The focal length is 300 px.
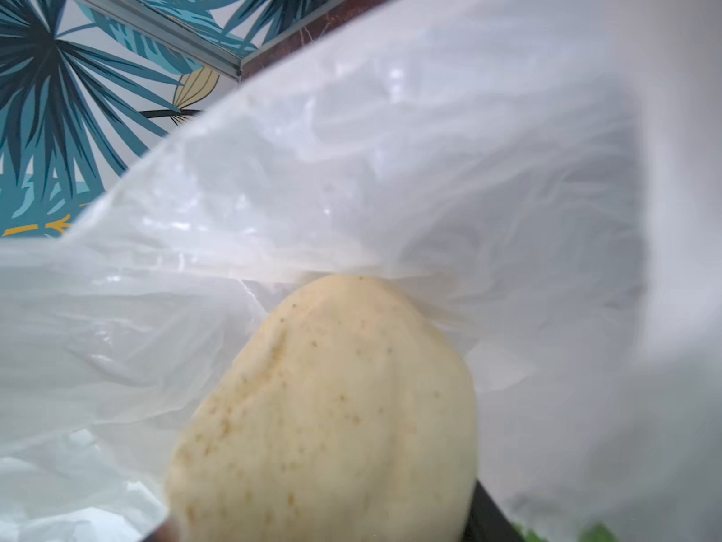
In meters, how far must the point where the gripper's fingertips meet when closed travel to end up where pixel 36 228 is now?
0.610

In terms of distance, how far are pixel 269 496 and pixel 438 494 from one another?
33mm

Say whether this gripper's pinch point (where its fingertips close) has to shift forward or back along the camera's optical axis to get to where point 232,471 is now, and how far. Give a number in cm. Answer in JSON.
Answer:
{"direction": "back", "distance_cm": 4.0}

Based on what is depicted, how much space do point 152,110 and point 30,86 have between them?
0.160 m

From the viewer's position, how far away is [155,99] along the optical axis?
52.5cm

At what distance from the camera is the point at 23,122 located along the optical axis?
0.406 meters

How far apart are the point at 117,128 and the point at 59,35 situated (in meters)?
0.130

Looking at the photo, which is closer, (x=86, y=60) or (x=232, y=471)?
(x=232, y=471)

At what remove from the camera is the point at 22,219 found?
0.419 m

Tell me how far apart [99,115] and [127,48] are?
0.120 meters

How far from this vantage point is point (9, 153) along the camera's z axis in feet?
1.316

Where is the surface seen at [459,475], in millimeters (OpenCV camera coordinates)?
(20, 39, 65)

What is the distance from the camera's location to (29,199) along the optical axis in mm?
423

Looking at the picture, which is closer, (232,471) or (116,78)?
(232,471)

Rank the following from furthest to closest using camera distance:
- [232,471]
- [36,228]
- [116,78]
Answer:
[116,78], [36,228], [232,471]

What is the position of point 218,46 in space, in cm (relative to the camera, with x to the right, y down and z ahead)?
(-27.6, -40.1, 55.8)

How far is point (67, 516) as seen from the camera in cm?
10.2

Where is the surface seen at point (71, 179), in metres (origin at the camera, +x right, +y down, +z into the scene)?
(-0.471, -0.139, 0.456)

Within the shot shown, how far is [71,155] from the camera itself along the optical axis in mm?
452

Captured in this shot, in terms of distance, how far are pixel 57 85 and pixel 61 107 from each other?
0.030 meters

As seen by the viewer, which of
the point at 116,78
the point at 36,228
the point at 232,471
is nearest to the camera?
the point at 232,471

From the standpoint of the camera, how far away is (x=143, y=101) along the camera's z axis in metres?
0.512

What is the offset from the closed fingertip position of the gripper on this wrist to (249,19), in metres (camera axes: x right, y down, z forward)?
(-0.176, -0.431, 0.382)

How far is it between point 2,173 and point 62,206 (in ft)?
0.241

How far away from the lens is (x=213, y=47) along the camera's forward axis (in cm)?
55.5
